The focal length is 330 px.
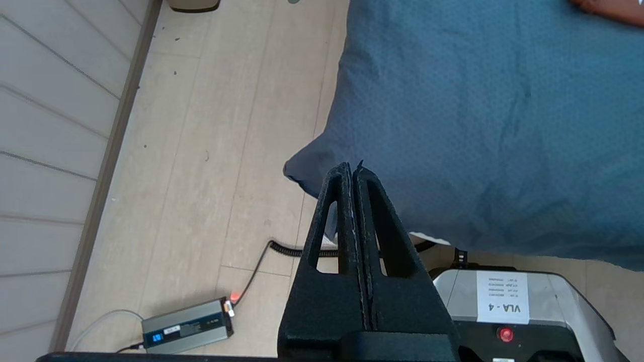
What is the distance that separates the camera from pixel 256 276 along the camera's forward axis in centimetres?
94.0

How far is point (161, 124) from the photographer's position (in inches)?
44.47

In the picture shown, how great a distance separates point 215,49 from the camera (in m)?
1.17

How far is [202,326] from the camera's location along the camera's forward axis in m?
0.85

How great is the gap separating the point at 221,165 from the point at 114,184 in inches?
15.18

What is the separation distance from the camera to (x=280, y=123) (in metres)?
1.06

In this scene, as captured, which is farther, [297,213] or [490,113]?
[297,213]

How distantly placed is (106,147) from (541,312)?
4.377 ft

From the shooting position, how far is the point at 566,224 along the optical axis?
40.2cm

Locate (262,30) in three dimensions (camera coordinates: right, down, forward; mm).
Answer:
(-211, -562, 1159)

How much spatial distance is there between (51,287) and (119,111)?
23.61 inches

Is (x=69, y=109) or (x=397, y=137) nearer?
(x=397, y=137)

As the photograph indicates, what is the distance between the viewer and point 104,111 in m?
1.08

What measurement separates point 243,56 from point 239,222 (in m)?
0.59

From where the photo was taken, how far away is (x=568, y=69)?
14.14 inches

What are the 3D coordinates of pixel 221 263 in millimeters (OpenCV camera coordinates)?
(-297, 227, 963)

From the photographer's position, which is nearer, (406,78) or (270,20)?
(406,78)

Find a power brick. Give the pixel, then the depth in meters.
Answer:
[186, 325], 0.855 meters
